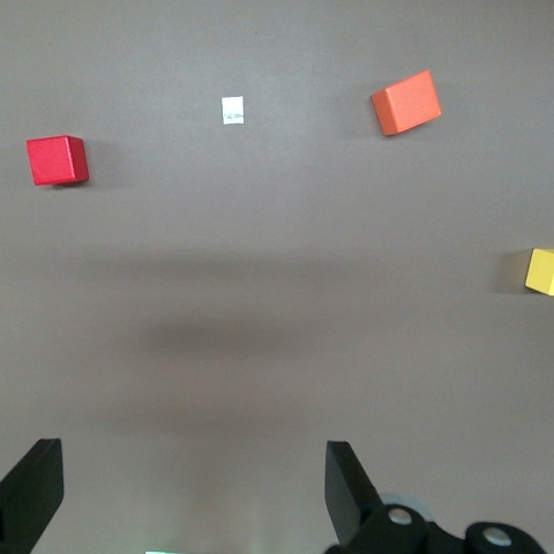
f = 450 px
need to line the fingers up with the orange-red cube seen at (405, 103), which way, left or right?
Right.
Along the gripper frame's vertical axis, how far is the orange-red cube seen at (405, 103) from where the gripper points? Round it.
Up by 22 cm.
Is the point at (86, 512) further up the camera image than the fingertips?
No.
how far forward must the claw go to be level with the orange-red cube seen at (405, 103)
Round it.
33 cm.
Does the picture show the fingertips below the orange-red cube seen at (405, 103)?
Yes.
